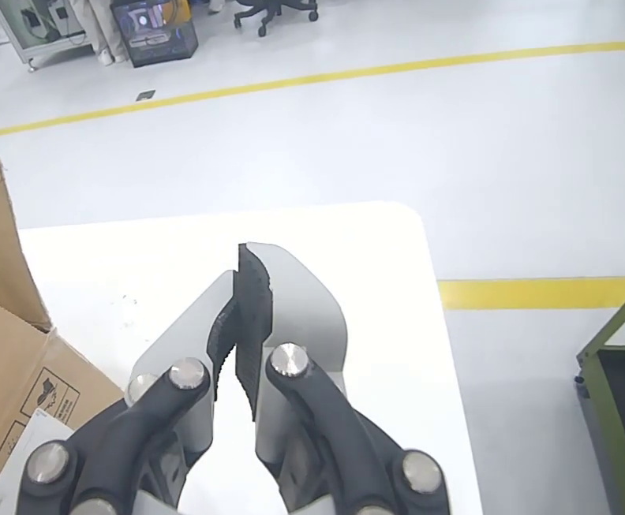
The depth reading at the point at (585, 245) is 1.24m.
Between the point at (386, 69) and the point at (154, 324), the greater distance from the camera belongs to the point at (386, 69).
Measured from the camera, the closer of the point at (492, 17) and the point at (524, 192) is the point at (524, 192).
